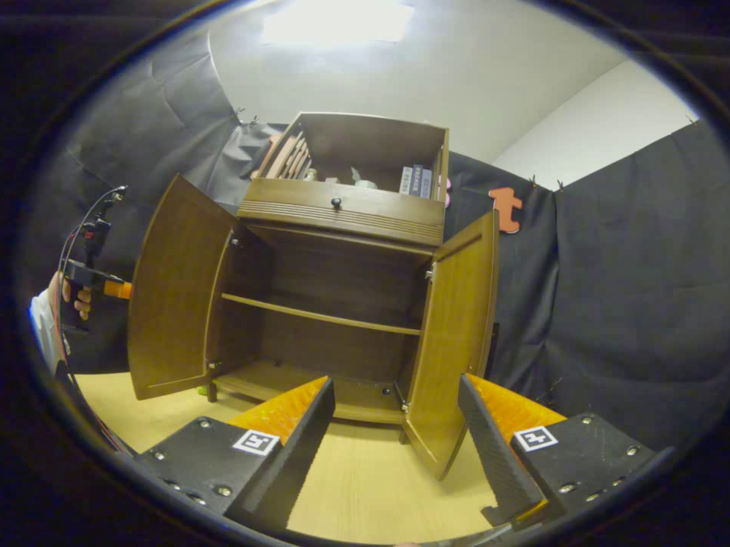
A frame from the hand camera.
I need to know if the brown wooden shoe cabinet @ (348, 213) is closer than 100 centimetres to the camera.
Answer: yep
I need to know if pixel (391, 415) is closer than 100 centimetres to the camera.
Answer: yep
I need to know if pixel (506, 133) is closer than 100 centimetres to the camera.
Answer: nope
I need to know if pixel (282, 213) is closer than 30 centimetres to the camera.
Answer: nope
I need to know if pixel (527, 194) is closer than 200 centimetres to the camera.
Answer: yep
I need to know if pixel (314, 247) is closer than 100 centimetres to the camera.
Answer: yep
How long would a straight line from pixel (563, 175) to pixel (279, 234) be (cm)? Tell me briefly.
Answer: 160.7 centimetres
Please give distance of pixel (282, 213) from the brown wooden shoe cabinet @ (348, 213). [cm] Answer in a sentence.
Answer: That's roughly 17.0 centimetres.
